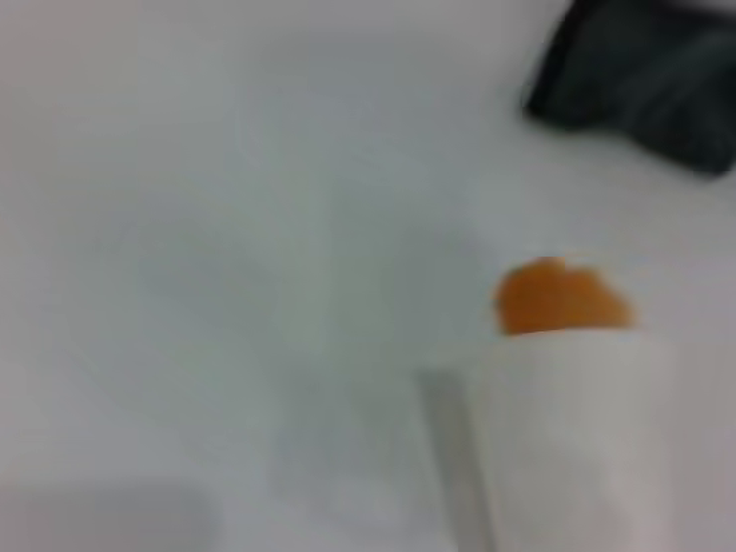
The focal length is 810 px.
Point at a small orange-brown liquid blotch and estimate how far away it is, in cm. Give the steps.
Pixel: (546, 294)
Opposite edges: (495, 298), (615, 291)
Size in pixels = √((615 - 495)² + (298 - 291)²) = 120 px
Real size ≈ 5.1 cm
Depth = focal length · real size / size in pixels = 810 · 5.1 / 120 = 34.4 cm
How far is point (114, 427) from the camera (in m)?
0.306
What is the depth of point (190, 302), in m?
0.328
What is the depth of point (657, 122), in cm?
36.3
